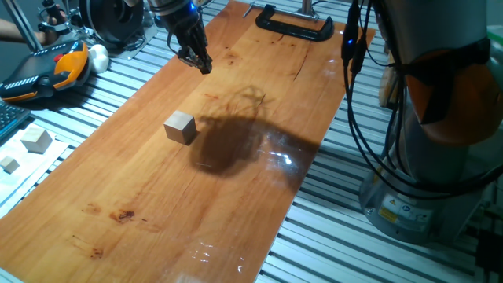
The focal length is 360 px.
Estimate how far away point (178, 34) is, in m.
0.744
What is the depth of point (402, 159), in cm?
67.9
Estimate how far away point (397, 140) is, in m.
0.696
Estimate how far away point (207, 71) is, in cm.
84.0
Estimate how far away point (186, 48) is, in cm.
77.8
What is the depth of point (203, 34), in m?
0.826
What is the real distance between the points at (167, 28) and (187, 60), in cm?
7.6
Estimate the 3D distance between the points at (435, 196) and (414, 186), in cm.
4.1
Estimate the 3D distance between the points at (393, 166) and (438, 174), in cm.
7.9
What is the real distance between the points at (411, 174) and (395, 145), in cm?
6.3
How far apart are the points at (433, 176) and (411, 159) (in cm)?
4.7
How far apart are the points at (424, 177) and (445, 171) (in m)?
0.036
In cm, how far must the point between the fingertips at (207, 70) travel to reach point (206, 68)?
2.0
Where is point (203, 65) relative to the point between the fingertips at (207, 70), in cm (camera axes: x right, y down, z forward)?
-0.5, -0.4, -3.3
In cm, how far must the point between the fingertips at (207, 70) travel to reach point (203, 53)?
4.3
